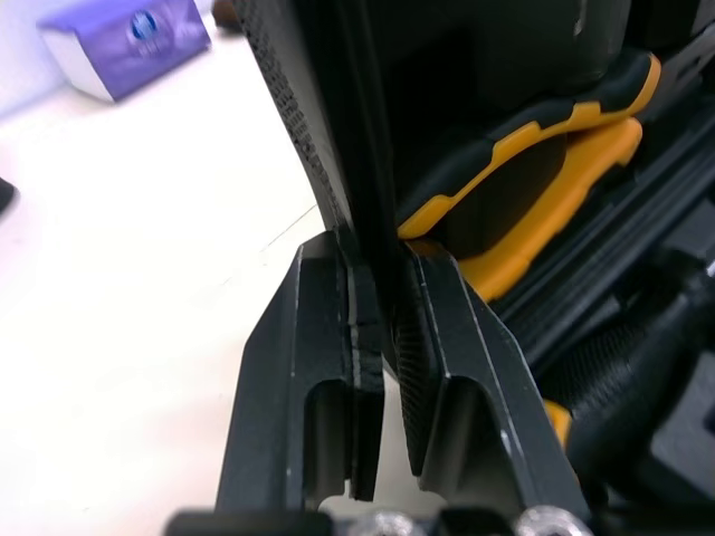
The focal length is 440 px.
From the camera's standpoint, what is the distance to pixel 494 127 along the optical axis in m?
0.084

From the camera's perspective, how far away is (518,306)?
10.4 centimetres

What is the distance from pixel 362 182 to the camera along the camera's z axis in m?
0.065

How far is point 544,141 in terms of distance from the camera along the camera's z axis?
0.094 metres

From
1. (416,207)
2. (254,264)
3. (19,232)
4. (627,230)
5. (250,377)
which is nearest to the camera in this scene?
(250,377)

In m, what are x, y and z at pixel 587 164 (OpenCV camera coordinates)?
(0.054, -0.024, 0.103)

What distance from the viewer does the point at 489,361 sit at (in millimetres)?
60

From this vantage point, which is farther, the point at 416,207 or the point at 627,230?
the point at 627,230

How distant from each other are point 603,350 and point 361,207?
0.070 metres

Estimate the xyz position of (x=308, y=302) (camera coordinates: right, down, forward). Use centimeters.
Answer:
(-0.7, 0.5, 6.6)

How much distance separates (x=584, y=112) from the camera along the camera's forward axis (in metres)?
0.092

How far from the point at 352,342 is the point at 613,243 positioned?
0.272 feet

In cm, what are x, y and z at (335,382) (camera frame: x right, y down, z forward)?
(-0.3, 1.5, 5.7)

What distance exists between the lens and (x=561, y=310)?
10.4cm

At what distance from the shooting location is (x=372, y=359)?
0.195ft

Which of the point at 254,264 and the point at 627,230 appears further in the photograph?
the point at 254,264

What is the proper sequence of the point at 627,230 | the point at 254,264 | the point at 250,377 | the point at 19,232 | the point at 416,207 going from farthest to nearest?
the point at 19,232 → the point at 254,264 → the point at 627,230 → the point at 416,207 → the point at 250,377

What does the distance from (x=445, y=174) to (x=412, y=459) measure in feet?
0.162

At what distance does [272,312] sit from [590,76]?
8.0 centimetres

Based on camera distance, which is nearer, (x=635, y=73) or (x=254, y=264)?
(x=635, y=73)

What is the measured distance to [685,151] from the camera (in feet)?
0.395

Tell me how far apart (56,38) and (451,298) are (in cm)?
54.1

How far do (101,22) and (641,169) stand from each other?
1.640ft
